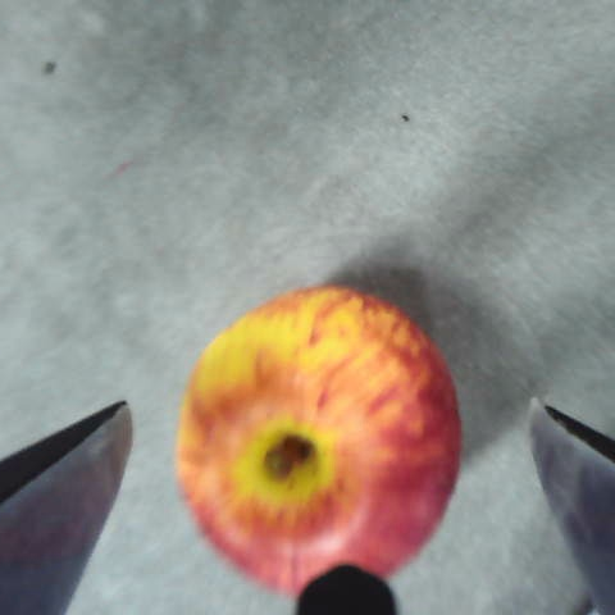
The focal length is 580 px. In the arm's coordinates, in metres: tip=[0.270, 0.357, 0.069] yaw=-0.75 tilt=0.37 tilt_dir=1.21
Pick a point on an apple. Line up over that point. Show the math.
Apple: at (320, 434)
Going straight down, the gripper lands at: (337, 417)
Error right in the picture: about -0.003 m
Error up in the picture: about -0.003 m
Picture right, in the arm's axes = (cos(yaw), sin(yaw)) = (cos(-0.75), sin(-0.75)) = (0.732, -0.682)
Picture up, in the arm's axes = (-sin(yaw), cos(yaw)) = (0.682, 0.732)
Move = error right * picture right + error up * picture up = -0.003 * (0.732, -0.682) + (-0.003) * (0.682, 0.732) = (-0.004, 0.000) m
New position = tip + move = (0.270, 0.357) + (-0.004, 0.000) = (0.266, 0.357) m
Length of the move = sqrt((-0.004)^2 + 0.000^2) = 0.004 m
Lined up to begin with (within 0.02 m)? 0.004 < 0.02, so yes
